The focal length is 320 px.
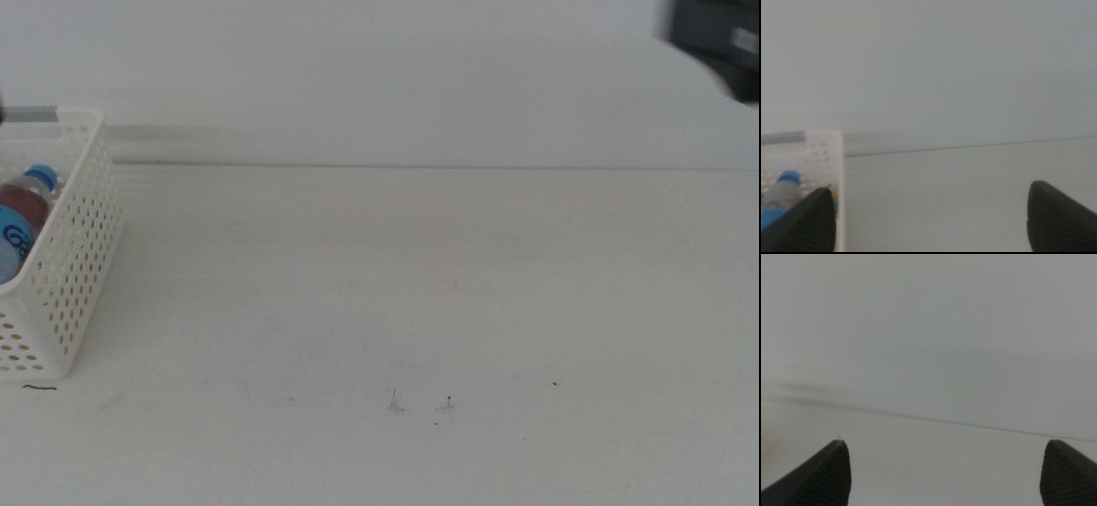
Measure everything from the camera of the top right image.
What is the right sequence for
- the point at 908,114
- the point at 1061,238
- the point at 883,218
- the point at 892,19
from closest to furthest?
the point at 1061,238
the point at 892,19
the point at 883,218
the point at 908,114

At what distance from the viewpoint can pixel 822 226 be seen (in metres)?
0.103

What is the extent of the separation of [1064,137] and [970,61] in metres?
0.312

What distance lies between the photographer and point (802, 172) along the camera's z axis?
19.95 inches

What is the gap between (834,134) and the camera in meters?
0.477

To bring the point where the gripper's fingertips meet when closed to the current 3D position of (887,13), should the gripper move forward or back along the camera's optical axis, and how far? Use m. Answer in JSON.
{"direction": "forward", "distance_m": 0.363}

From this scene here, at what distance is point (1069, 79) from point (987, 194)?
10.67 inches

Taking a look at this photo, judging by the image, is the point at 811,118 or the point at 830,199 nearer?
the point at 830,199

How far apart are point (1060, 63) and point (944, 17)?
244mm

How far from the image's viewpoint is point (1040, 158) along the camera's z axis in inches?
26.57

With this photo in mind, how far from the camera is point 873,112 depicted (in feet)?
1.940

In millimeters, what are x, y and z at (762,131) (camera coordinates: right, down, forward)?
(-306, 10, 579)

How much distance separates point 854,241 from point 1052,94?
1.507 feet

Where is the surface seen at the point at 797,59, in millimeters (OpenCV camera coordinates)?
(-210, -107, 505)

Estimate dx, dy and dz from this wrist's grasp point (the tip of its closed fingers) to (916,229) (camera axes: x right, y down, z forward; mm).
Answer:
(-21, 140, 405)

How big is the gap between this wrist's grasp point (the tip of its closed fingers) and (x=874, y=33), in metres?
0.428

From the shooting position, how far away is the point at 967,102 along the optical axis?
0.613m

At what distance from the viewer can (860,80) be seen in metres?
0.547

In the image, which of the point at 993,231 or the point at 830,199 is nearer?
the point at 830,199

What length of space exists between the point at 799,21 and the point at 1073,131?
1.943ft

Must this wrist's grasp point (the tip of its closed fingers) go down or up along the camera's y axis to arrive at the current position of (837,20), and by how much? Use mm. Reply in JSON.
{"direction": "up", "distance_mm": 191}

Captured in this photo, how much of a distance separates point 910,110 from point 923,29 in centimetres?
16.0

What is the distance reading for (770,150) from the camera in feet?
1.548

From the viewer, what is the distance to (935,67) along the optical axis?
0.555 metres

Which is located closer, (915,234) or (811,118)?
(915,234)

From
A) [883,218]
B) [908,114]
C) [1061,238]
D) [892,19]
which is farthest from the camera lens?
[908,114]

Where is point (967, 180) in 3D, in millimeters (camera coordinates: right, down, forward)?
(74, 106, 615)
